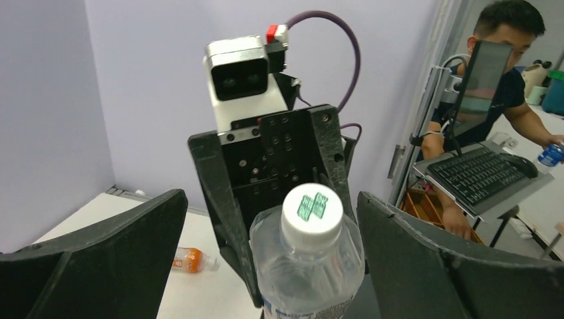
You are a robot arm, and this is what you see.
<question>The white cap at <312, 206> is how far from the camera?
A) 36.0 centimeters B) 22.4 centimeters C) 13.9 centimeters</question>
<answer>C) 13.9 centimeters</answer>
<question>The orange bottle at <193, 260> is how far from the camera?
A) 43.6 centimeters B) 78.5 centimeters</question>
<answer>B) 78.5 centimeters</answer>
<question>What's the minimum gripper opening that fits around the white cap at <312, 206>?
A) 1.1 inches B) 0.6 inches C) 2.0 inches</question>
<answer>A) 1.1 inches</answer>
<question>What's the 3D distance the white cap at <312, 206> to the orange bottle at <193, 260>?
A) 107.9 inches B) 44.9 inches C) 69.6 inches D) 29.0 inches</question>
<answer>D) 29.0 inches</answer>
